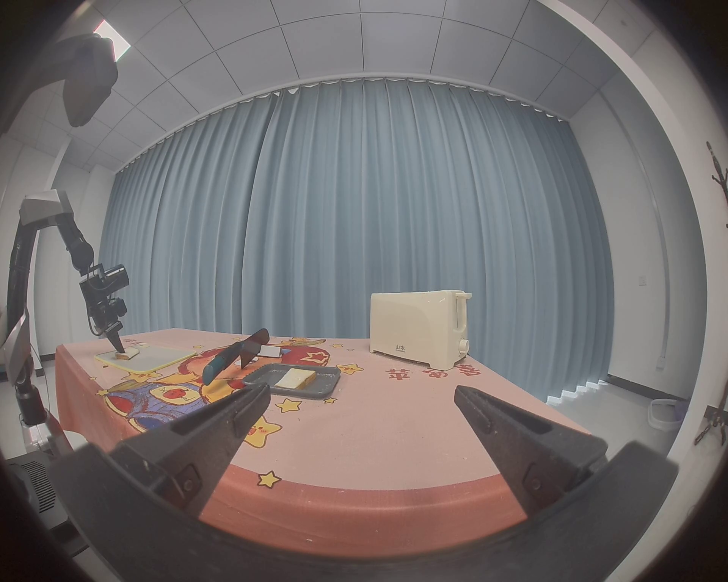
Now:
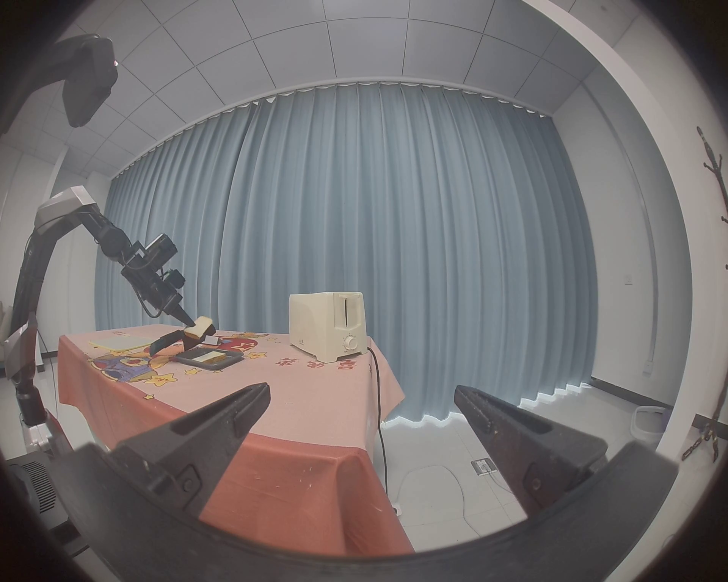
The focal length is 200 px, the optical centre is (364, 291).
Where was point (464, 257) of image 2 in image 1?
[500, 258]
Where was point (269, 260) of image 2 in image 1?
[300, 258]
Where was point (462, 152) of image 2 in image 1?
[493, 154]
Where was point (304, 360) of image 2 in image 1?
[416, 370]
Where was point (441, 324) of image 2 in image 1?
[480, 324]
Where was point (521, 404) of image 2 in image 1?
[547, 401]
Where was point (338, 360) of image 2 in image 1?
[455, 366]
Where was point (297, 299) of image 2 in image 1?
[389, 299]
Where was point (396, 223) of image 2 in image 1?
[435, 222]
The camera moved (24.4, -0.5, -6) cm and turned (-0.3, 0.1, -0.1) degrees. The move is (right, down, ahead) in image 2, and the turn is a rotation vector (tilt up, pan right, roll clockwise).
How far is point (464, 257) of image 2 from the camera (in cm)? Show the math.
Same point in image 1: (500, 258)
Lens distortion: too large to triangulate
Depth by eye ≈ 121.5 cm
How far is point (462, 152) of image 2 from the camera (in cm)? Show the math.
Same point in image 1: (493, 154)
Lens distortion: too large to triangulate
Depth by eye ≈ 122.7 cm
